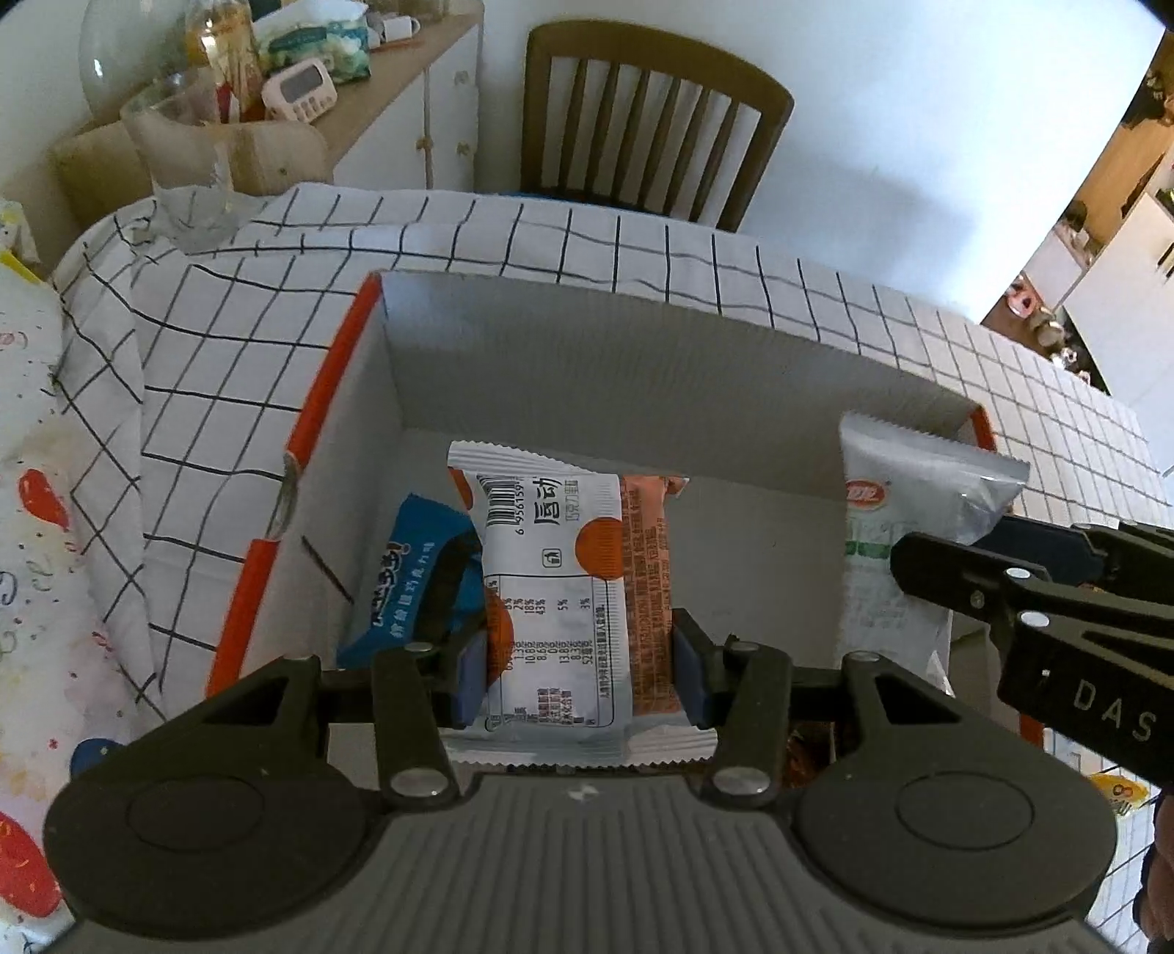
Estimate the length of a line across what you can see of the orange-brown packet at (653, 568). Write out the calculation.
Actual size ≈ 6.3 cm
Edge pixels: (653, 475), (653, 713)
Apparent size = 713 - 475 = 238 px
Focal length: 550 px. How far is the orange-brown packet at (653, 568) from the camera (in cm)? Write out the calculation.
Depth = focal length × actual size / apparent size = 550 × 6.3 / 238 = 14.6 cm
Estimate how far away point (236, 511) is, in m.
0.234
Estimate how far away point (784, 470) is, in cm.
26.5
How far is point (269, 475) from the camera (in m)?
0.243
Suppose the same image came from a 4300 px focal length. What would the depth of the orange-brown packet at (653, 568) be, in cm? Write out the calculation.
Depth = focal length × actual size / apparent size = 4300 × 6.3 / 238 = 113.8 cm
